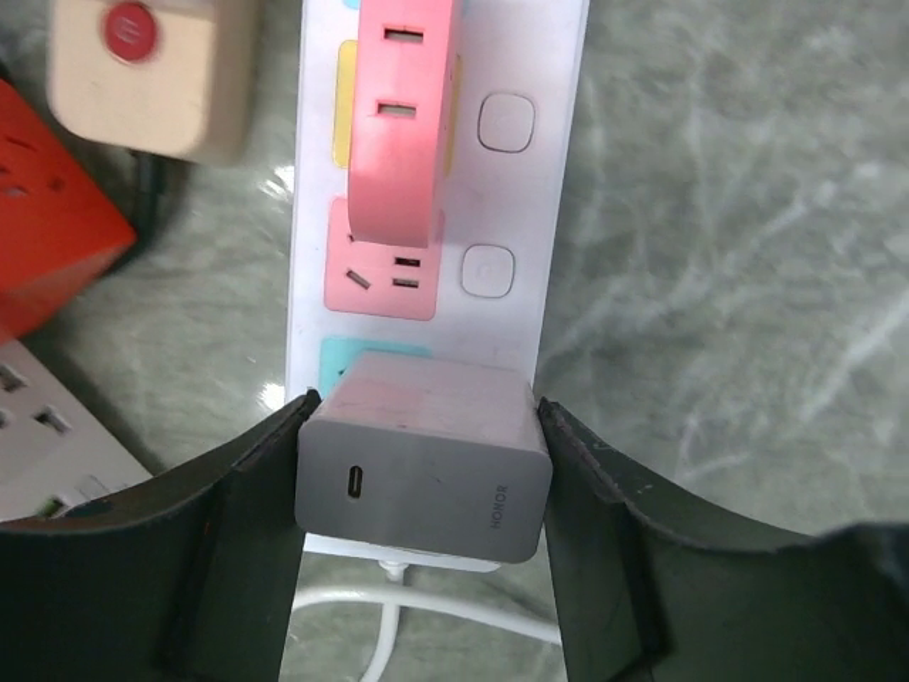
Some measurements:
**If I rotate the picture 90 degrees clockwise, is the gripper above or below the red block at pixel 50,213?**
below

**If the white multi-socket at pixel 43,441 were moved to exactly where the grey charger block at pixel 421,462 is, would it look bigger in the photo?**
yes

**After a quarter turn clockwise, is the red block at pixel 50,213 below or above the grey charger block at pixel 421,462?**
above

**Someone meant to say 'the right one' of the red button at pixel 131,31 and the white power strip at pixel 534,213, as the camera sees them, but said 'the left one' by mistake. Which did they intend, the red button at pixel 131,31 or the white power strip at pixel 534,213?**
the white power strip

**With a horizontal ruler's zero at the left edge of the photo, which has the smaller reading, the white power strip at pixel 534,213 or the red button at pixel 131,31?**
the red button

